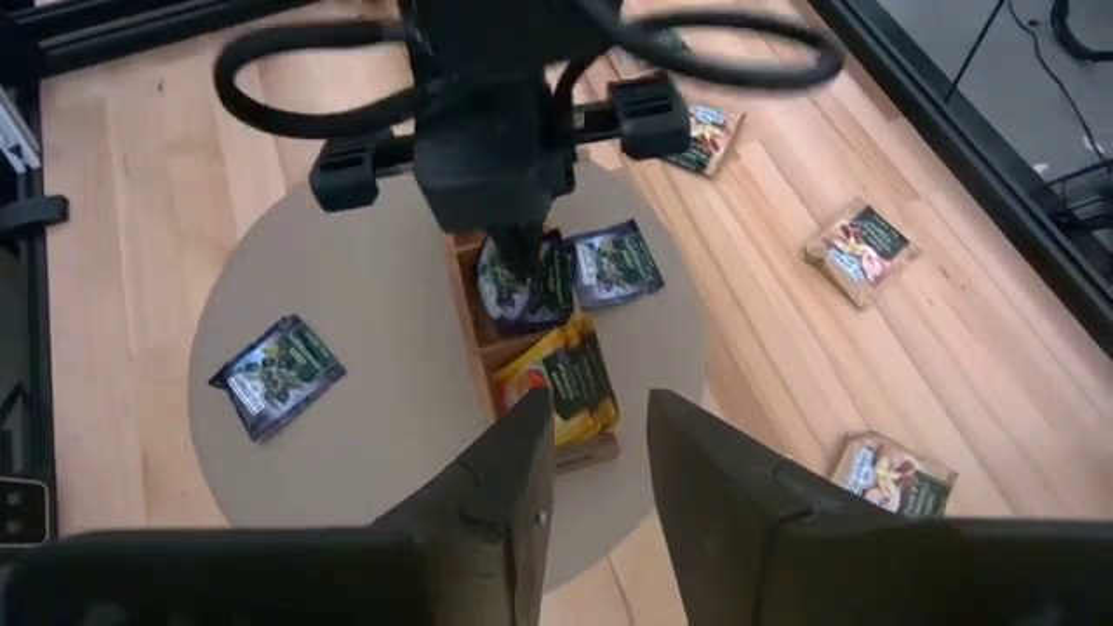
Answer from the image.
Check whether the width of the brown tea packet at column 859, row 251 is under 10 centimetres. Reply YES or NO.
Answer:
YES
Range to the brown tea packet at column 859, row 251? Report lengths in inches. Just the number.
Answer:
17.1
